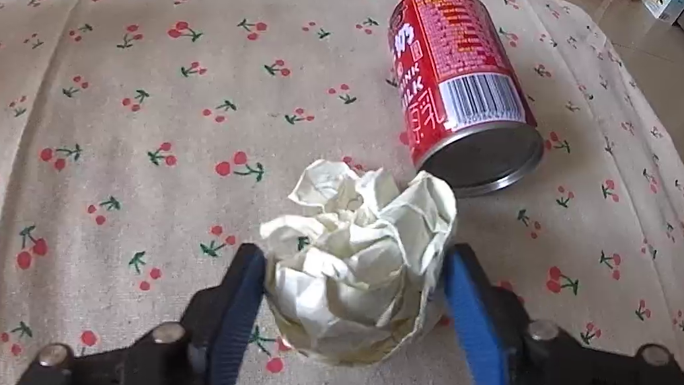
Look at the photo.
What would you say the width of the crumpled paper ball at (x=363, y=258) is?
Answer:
approximately 4.7 cm
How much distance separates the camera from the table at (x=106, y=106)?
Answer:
approximately 15.4 cm
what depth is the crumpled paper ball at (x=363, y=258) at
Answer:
approximately 9.9 cm
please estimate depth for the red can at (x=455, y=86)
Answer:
approximately 13.8 cm
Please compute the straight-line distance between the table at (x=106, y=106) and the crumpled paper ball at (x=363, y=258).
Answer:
approximately 13.2 cm
